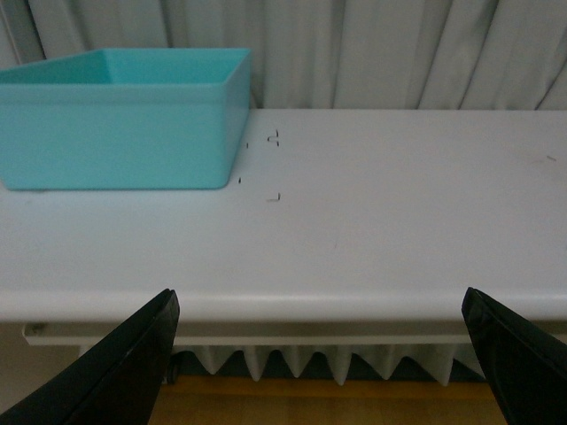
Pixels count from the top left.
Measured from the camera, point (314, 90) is 59 cm away.
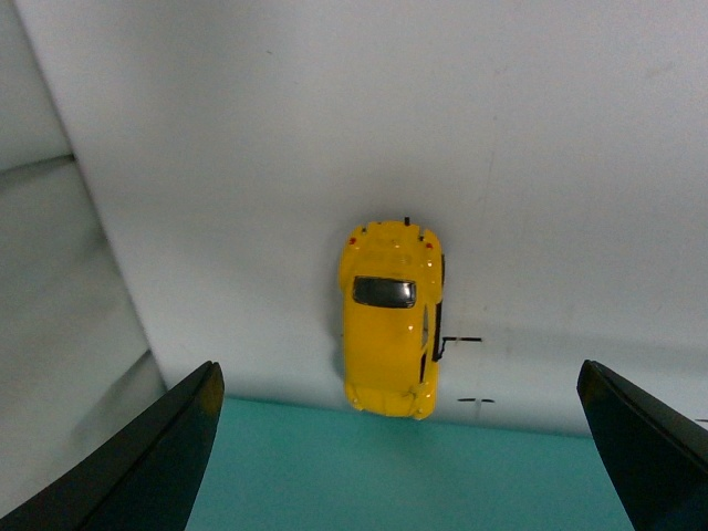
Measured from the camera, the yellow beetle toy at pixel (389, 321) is 18 cm away.
